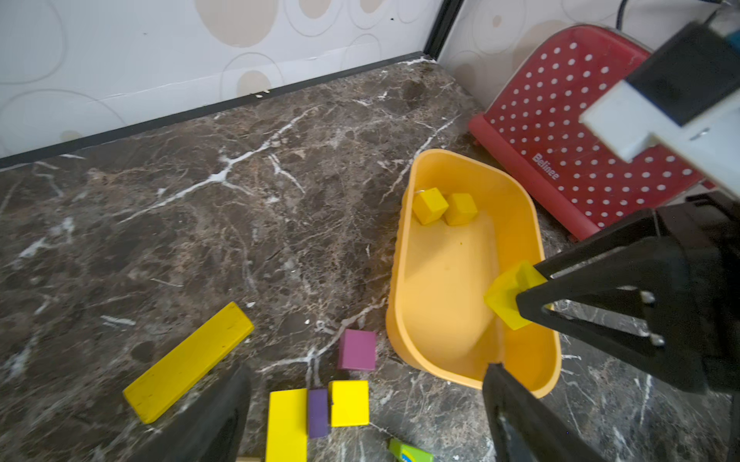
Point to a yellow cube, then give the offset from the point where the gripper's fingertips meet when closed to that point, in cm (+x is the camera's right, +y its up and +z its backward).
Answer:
(349,402), offset (-1.4, -8.1, -11.5)

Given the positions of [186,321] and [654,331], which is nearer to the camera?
[654,331]

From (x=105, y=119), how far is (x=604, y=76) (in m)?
0.604

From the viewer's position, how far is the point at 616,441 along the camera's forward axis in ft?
0.924

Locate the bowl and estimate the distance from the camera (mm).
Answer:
[400,280], 230 mm

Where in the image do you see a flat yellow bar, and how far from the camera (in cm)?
[187,360], 20.7 cm

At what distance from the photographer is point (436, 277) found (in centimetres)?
31.4

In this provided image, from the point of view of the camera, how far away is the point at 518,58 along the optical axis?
1.675ft

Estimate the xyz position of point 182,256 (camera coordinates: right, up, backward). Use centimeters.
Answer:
(-18.2, -2.4, -25.6)

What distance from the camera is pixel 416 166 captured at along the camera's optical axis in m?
0.302

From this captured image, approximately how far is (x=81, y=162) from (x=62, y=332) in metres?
0.169

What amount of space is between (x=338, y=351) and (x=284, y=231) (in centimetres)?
13.5

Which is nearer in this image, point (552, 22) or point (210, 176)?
point (210, 176)

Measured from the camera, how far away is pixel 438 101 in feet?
1.625

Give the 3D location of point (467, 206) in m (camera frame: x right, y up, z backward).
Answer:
(0.131, 0.030, -0.339)

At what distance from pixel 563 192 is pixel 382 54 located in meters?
0.418

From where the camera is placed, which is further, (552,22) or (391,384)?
(552,22)

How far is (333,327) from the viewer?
0.262 m

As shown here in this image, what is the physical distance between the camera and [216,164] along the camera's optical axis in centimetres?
31.2

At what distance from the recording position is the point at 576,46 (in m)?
0.323
